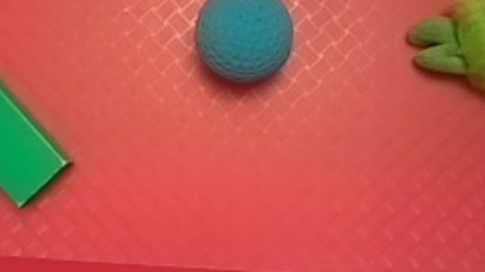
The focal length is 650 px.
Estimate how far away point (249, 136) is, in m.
0.289
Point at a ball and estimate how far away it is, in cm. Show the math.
Position in the image: (243, 34)
Edges: (198, 18), (291, 49)
Apparent size = √((291 − 198)² + (49 − 18)²) = 98 px
Physical size ≈ 4.0 cm
Depth = focal length × physical size ÷ apparent size = 650 × 4.0 ÷ 98 = 26.5 cm
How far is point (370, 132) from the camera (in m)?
0.287
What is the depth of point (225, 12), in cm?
26.4
